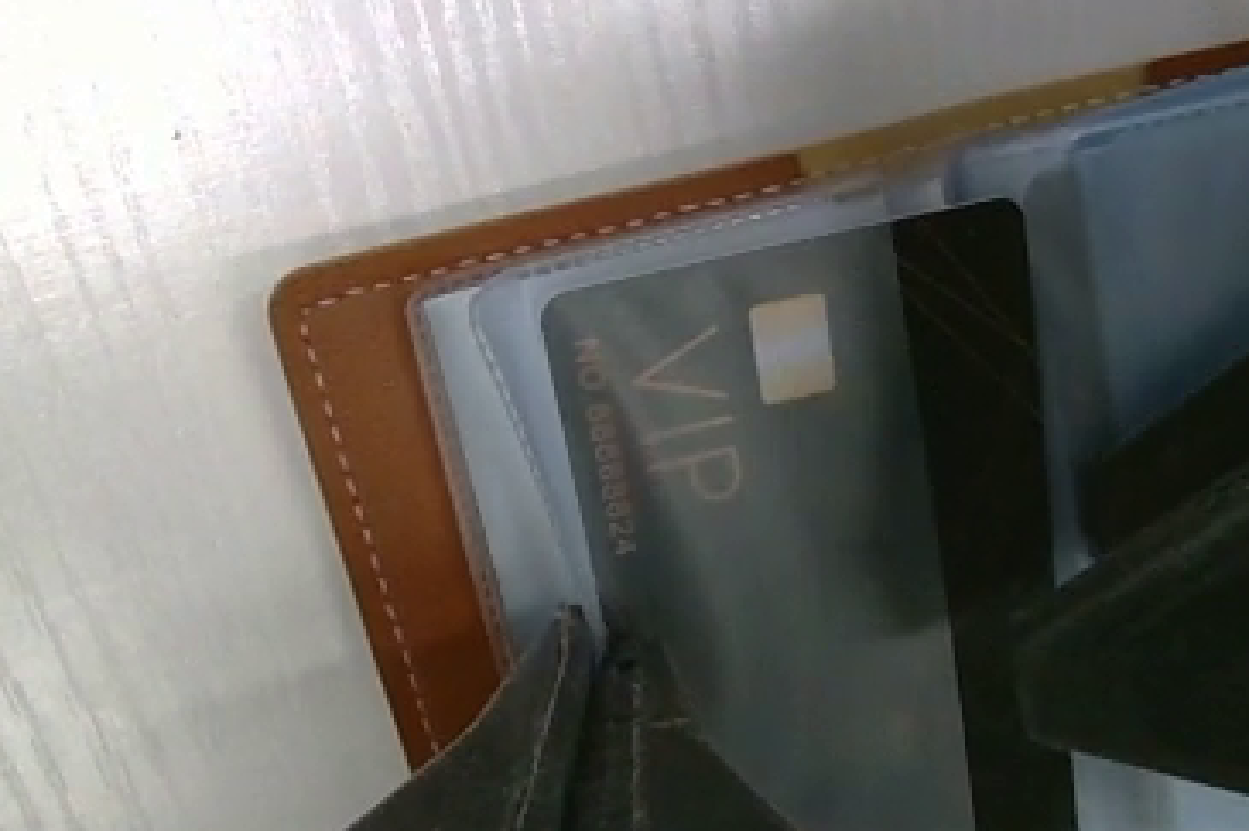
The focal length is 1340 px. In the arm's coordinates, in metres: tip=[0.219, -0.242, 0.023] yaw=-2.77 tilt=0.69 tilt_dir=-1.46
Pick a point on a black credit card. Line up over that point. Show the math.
Black credit card: at (802, 559)
Spot straight below the gripper: (599, 641)
Gap right in the picture ≈ 0.022 m
Gap up in the picture ≈ 0.012 m
Picture right, in the arm's axes = (cos(yaw), sin(yaw)) = (cos(-2.77), sin(-2.77)) = (-0.932, -0.363)
Picture up, in the arm's axes = (-sin(yaw), cos(yaw)) = (0.363, -0.932)
Move = gap right * picture right + gap up * picture up = 0.022 * (-0.932, -0.363) + 0.012 * (0.363, -0.932) = (-0.016, -0.019) m
New position = tip + move = (0.219, -0.242) + (-0.016, -0.019) = (0.203, -0.261) m
Length of the move = sqrt((-0.016)^2 + (-0.019)^2) = 0.025 m
Lined up already (within 0.02 m)? 0.025 >= 0.02, so no
